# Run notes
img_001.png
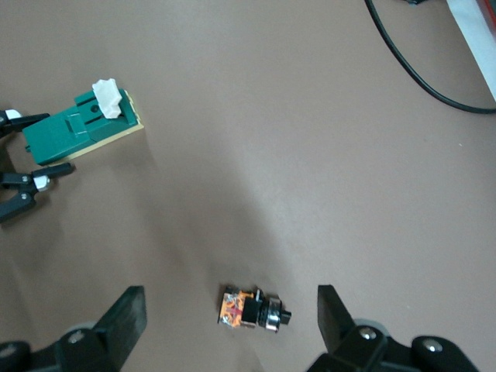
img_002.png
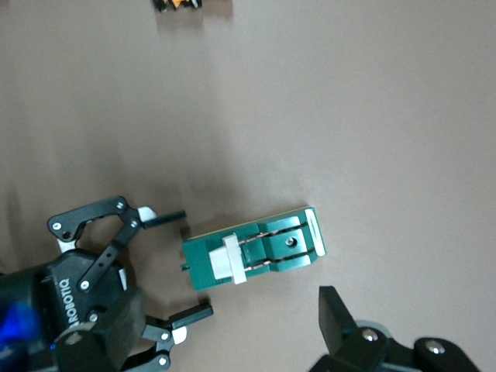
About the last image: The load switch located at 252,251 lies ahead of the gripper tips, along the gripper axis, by 0.090 m.
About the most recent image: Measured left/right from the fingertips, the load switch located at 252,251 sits 0.014 m to the right.
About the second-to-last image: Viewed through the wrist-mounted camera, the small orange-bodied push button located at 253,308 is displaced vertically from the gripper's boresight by 0.088 m down.
